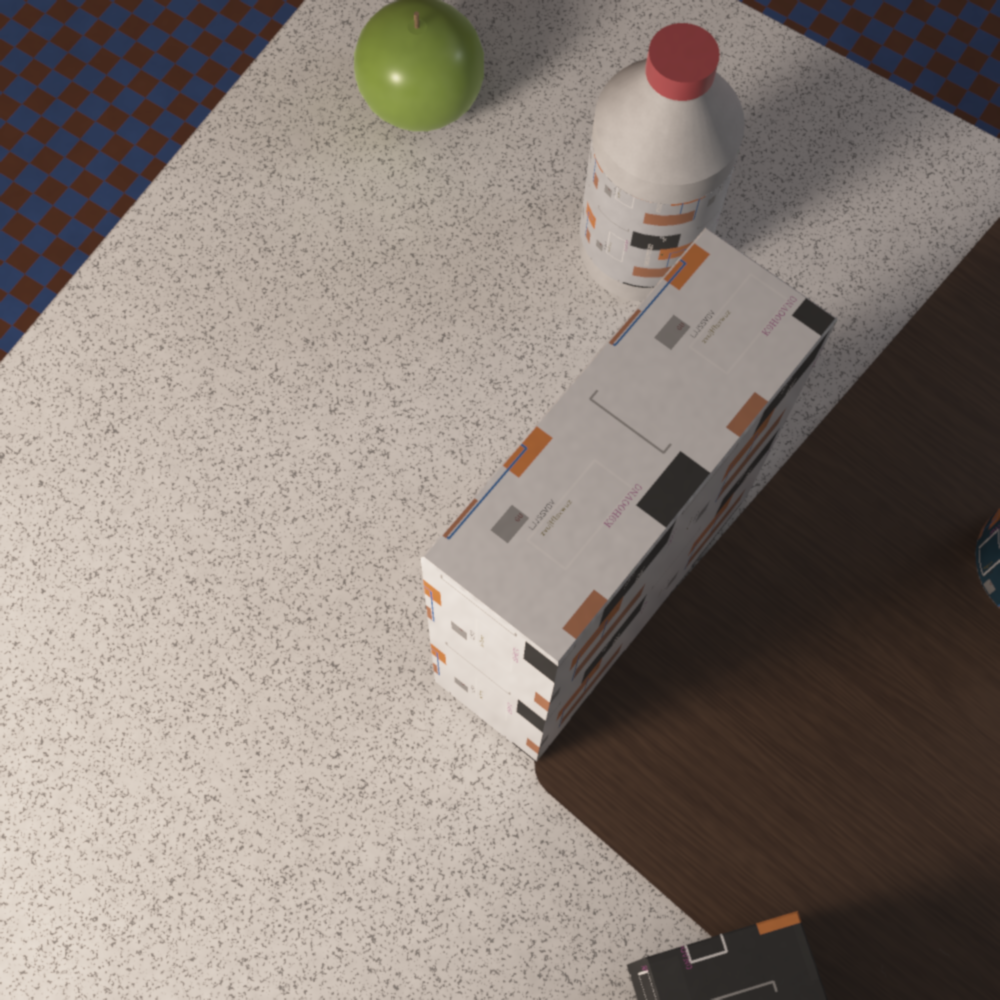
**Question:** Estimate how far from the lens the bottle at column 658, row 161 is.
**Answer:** 65.4 centimeters

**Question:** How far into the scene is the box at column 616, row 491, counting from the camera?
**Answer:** 52.0 centimeters

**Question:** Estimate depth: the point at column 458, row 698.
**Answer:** 68.9 centimeters

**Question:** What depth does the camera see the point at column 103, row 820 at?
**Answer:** 67.4 centimeters

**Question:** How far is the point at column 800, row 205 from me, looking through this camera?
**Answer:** 78.6 centimeters

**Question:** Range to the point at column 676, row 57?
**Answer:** 62.4 centimeters

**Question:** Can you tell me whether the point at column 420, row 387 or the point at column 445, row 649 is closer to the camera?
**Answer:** The point at column 445, row 649

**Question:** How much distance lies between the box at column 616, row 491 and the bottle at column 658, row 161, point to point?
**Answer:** 20.0 centimeters

